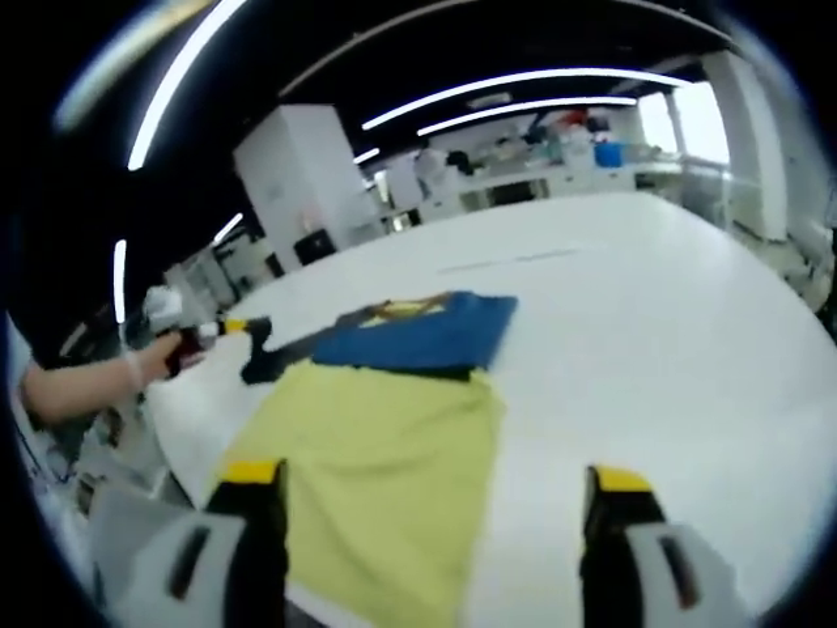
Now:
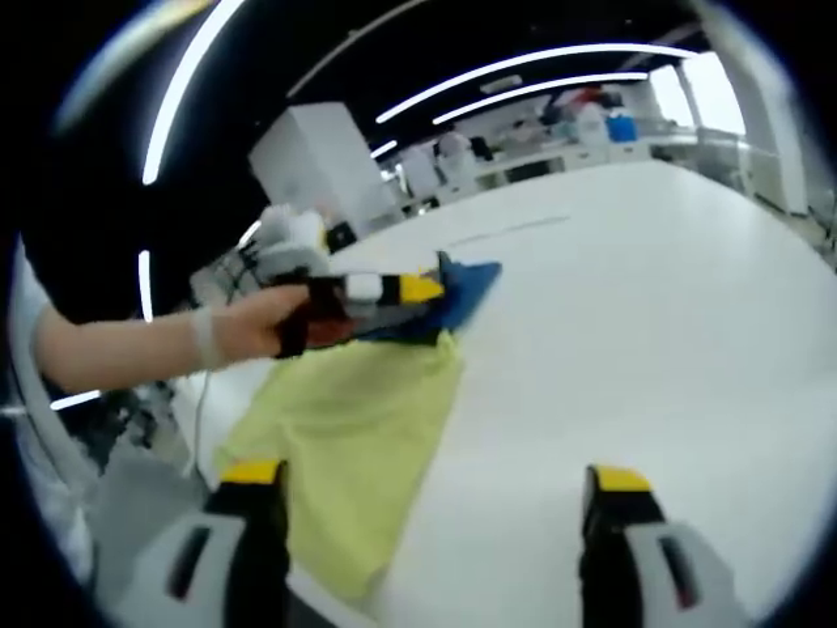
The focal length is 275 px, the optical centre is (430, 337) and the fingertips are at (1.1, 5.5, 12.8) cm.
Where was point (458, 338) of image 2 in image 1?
[492, 376]
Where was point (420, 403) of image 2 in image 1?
[463, 442]
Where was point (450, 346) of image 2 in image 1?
[485, 384]
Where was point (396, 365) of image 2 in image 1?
[426, 400]
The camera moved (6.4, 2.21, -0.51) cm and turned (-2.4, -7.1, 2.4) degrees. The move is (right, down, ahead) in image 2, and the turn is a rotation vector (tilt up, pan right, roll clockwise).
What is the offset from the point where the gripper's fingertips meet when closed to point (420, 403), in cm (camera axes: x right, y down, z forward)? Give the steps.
In image 1: (463, 442)
Lens distortion: small
With the camera's turn undone = (463, 442) rotated by (2.4, 7.1, -2.4) degrees = (502, 429)
Disparity in x = 502 - 420 = 82 px
Pixels from centre = 502 - 430 = 72 px
Depth = (focal length * move right - pixels from centre * move ahead) / disparity = (275 * 6.4 - 72 * (-0.51)) / 82 = (1760 - (-36.72)) / 82 = 1796.72 / 82 = 21.9 cm
Right of the camera = (x - centre x) * depth / focal length = (420 - 430) * 21.9 / 275 = -0.8 cm
Down from the camera = (y - centre y) * depth / focal length = (403 - 337) * 21.9 / 275 = 5.3 cm
Offset = (right, down, depth) - fingertips = (-0.8, 5.3, 21.9) - (1.1, 5.5, 12.8) = (-1.9, -0.2, 9.1) cm
Between the fingers? no
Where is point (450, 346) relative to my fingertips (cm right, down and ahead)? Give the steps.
In image 1: (485, 384)
Lens distortion: small
With the camera's turn undone = (485, 384) rotated by (2.4, 7.1, -2.4) degrees = (523, 370)
Disparity in x = 523 - 450 = 73 px
Pixels from centre = 523 - 430 = 93 px
Depth = (focal length * move right - pixels from centre * move ahead) / disparity = (275 * 6.4 - 93 * (-0.51)) / 73 = (1760 - (-47.43)) / 73 = 1807.43 / 73 = 24.8 cm
Right of the camera = (x - centre x) * depth / focal length = (450 - 430) * 24.8 / 275 = 1.8 cm
Down from the camera = (y - centre y) * depth / focal length = (346 - 337) * 24.8 / 275 = 0.8 cm
Offset = (right, down, depth) - fingertips = (1.8, 0.8, 24.8) - (1.1, 5.5, 12.8) = (0.7, -4.7, 12.0) cm
Between the fingers? no
